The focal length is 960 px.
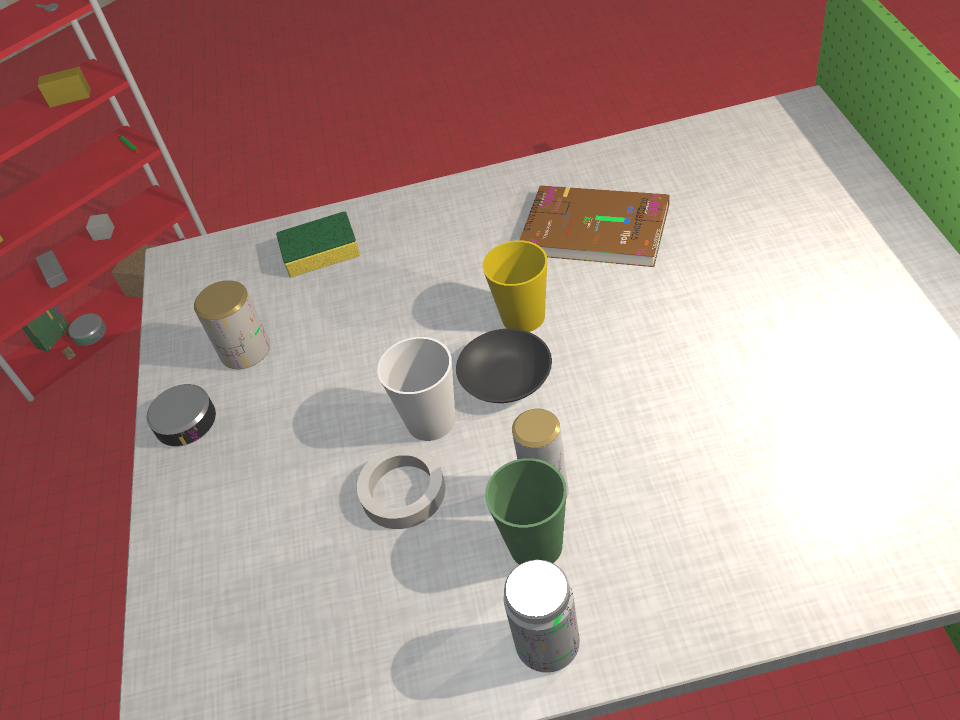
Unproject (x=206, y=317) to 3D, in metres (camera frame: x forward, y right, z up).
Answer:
(1.269, -0.363, 0.056)

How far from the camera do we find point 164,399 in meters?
1.282

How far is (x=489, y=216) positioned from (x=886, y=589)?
78.9 cm

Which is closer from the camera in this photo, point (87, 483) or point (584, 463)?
point (584, 463)

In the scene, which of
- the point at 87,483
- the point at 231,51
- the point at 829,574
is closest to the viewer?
the point at 829,574

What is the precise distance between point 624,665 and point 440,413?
1.214 ft

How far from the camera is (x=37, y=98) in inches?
83.40

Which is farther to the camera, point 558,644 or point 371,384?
point 371,384

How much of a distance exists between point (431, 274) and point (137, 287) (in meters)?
1.301

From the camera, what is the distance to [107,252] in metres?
2.318

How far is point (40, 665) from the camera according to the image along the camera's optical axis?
1.829m

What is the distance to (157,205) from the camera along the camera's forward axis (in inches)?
95.09

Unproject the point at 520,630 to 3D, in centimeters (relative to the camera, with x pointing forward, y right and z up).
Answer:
(93.0, 3.9, -26.3)

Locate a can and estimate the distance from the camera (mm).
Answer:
(232, 324), 1280 mm

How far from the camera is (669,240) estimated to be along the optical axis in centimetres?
139.6

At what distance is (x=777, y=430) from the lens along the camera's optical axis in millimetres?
1152

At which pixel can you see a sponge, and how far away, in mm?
(317, 244), 1448 mm

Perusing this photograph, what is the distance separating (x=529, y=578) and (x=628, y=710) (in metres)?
0.807

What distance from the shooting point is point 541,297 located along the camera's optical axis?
4.185 ft
